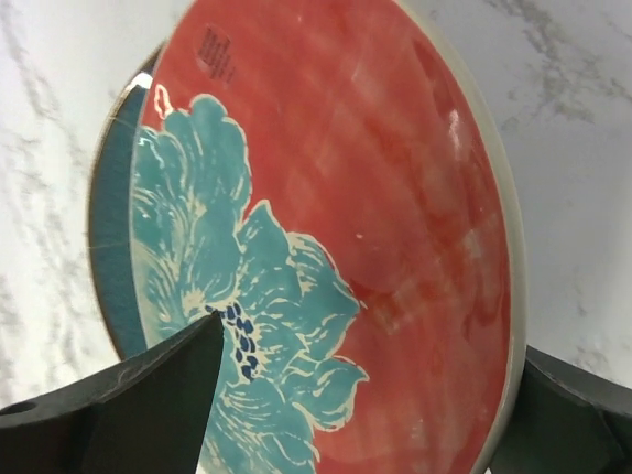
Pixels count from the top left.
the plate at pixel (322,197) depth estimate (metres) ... 0.15
